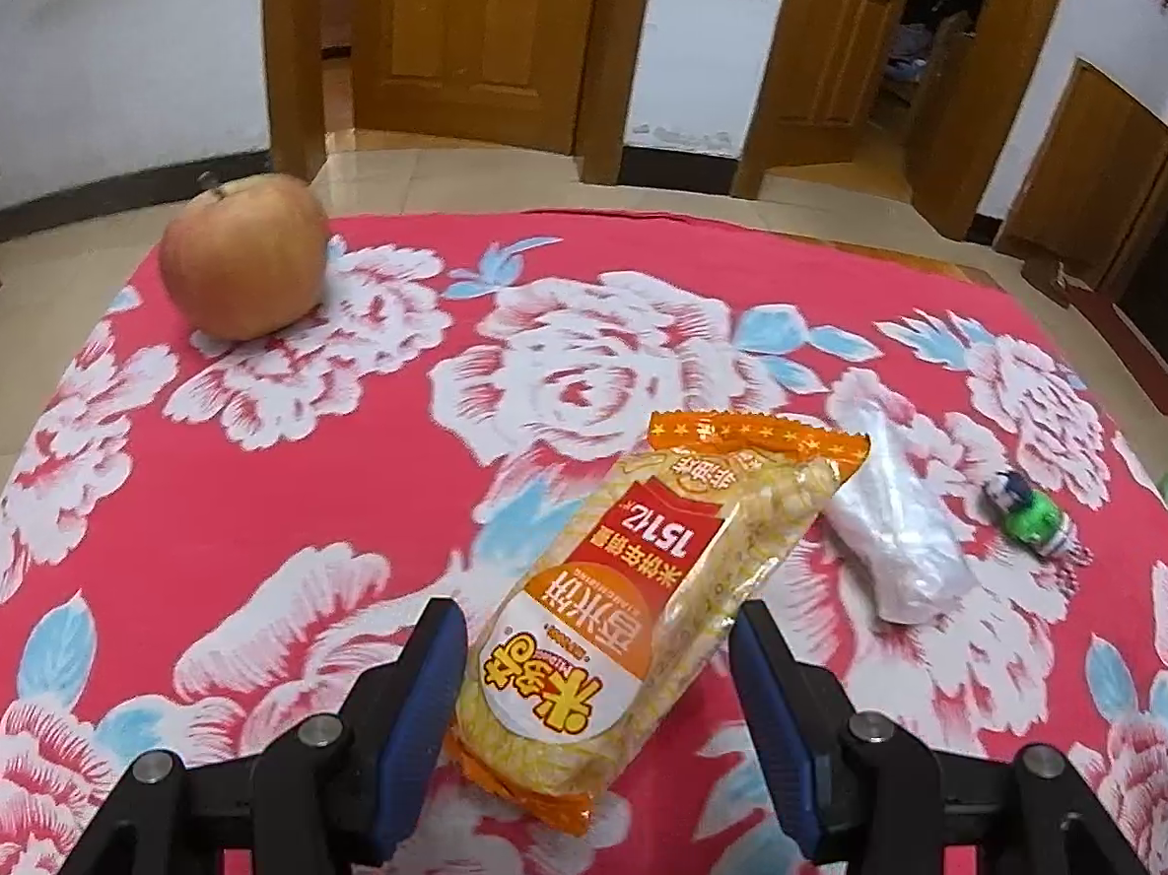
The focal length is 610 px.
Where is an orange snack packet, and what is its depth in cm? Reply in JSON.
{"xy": [661, 594], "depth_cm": 10.7}
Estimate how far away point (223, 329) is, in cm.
19.5
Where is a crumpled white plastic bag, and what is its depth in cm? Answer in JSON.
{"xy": [898, 525], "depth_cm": 15.9}
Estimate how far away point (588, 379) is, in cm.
22.2
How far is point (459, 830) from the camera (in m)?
0.116
